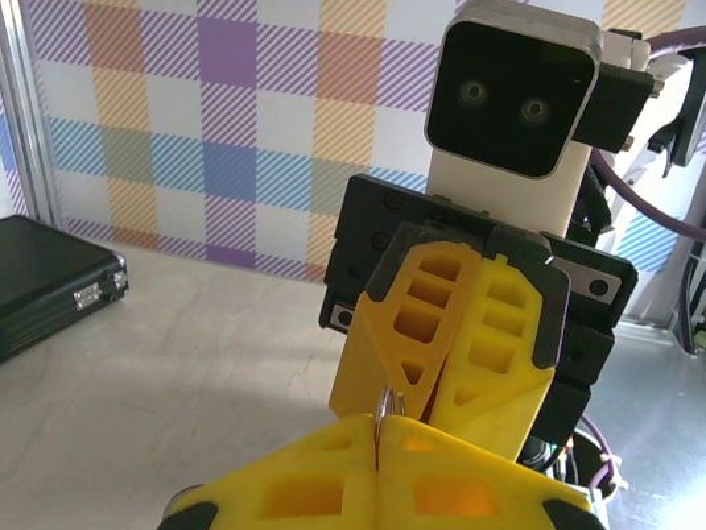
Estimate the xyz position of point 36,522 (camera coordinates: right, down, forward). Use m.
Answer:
(-0.245, 0.200, 0.413)

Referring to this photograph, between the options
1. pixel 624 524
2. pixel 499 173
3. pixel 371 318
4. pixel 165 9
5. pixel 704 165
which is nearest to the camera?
pixel 371 318

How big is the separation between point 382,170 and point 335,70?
0.153m

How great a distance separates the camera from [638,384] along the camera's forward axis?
0.617 metres

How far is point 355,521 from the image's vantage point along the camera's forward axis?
0.201 feet

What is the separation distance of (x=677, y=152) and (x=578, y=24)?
378 mm

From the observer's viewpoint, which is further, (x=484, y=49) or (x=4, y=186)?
(x=4, y=186)

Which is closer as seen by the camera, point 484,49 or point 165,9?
point 484,49

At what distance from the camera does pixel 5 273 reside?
59.9 cm

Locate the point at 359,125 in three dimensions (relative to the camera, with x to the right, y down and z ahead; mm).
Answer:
(10, -198, 731)

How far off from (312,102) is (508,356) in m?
0.666

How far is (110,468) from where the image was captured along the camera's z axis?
1.515 ft

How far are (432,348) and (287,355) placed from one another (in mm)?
513

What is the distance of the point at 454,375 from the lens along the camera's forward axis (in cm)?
11.4

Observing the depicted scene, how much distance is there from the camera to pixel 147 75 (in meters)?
0.772

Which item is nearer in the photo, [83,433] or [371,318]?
[371,318]

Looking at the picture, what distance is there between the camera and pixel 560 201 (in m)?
0.165

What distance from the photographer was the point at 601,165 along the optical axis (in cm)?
30.5

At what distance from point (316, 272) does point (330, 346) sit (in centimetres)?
23.7

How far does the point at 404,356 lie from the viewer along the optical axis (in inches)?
4.58

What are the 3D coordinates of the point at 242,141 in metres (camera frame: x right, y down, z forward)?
(-0.167, -0.187, 0.784)

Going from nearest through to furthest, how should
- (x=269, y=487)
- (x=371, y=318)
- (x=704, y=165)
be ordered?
(x=269, y=487) < (x=371, y=318) < (x=704, y=165)

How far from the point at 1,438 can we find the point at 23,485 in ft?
0.212
